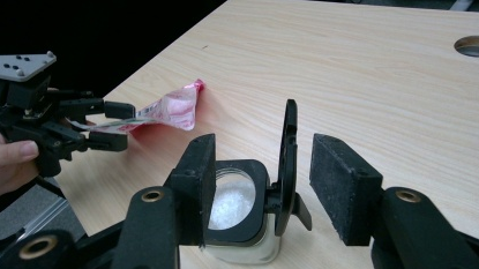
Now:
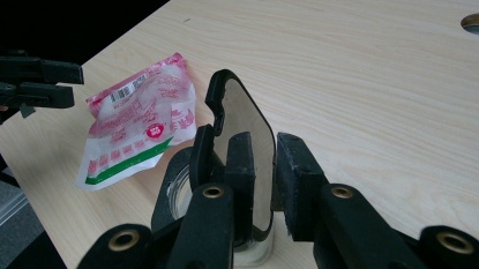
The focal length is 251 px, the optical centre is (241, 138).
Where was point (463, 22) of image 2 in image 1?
[456, 44]
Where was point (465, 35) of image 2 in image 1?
[457, 56]
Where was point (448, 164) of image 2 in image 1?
[438, 175]
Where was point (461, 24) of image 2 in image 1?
[454, 47]
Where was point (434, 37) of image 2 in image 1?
[429, 59]
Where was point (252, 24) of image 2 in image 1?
[263, 50]
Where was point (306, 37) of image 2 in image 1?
[312, 61]
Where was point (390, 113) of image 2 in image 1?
[387, 129]
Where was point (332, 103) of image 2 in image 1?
[335, 121]
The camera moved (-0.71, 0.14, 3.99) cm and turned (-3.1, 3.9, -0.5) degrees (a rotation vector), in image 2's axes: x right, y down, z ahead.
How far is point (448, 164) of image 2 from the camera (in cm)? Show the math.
Same point in image 1: (438, 175)
Lens distortion: small
Corrected for the turn = (438, 175) rotated by (3.1, -3.9, 0.5) degrees = (410, 161)
Shift in x = 410 - 448 = -38 px
Pixels from centre = 410 - 241 = 169 px
Depth = (focal length * move right - pixels from centre * move ahead) / shift = (251 * (-0.71) - 169 * 3.99) / (-38) = (-178.21 - 674.31) / (-38) = -852.52 / (-38) = 22.4 cm
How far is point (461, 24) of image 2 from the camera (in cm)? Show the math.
Same point in image 1: (454, 47)
Lens distortion: small
Corrected for the turn = (454, 47) rotated by (3.1, -3.9, 0.5) degrees = (431, 38)
Shift in x = 431 - 461 = -30 px
Pixels from centre = 431 - 241 = 190 px
Depth = (focal length * move right - pixels from centre * move ahead) / shift = (251 * (-0.71) - 190 * 3.99) / (-30) = (-178.21 - 758.1) / (-30) = -936.31 / (-30) = 31.2 cm
